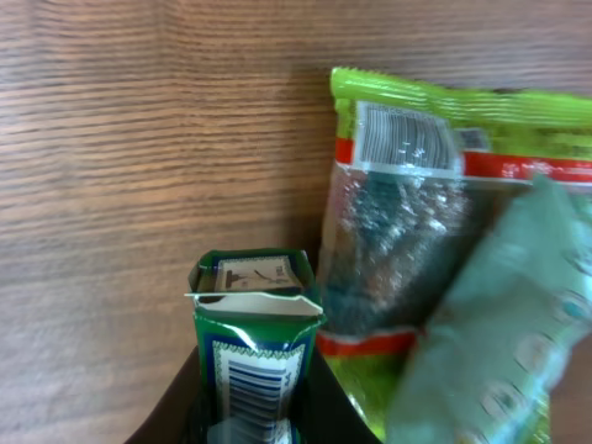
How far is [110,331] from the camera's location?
0.150 m

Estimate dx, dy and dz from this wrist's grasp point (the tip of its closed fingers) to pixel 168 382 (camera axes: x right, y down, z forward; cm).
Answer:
(-4.4, 3.4, 7.0)

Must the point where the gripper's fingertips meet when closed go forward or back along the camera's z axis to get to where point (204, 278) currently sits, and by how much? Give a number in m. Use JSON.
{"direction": "back", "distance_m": 0.021}

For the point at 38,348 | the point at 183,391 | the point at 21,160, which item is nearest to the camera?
the point at 183,391

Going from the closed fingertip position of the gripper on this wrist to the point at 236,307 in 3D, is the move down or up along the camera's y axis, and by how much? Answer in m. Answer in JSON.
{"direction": "up", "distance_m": 0.019}

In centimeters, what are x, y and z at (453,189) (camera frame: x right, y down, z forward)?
(5.4, -1.1, 14.4)

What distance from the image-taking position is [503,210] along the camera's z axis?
15.1cm

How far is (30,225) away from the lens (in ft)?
0.425

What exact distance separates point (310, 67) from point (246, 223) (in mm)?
61

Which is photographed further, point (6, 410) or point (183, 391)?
point (6, 410)

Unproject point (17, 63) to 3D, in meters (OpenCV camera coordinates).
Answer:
(-0.086, -0.049, 0.115)

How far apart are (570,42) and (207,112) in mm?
145

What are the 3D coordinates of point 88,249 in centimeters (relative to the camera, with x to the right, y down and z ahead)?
(-7.5, 1.0, 13.8)

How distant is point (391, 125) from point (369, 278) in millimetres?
54

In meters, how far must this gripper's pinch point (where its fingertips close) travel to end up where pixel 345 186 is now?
0.068

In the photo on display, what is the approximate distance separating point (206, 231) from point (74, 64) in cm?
7.0

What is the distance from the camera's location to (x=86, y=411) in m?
0.158

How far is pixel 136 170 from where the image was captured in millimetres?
135

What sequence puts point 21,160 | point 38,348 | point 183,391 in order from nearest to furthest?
point 183,391
point 21,160
point 38,348

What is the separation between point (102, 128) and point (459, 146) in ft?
0.397

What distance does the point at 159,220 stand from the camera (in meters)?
0.142

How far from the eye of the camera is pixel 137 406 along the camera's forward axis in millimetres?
164

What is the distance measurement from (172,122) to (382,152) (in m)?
0.071

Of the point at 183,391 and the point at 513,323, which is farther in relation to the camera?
the point at 513,323

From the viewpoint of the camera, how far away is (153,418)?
6.0 centimetres

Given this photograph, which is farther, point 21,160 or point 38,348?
point 38,348

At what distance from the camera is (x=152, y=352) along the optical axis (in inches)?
6.22
